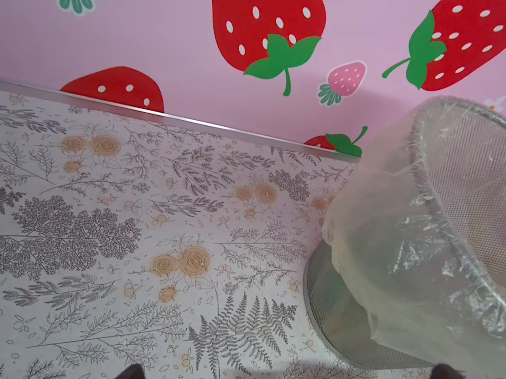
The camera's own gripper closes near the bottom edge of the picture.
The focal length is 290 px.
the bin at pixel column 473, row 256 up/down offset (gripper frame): down 0.029 m
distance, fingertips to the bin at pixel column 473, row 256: 0.164 m
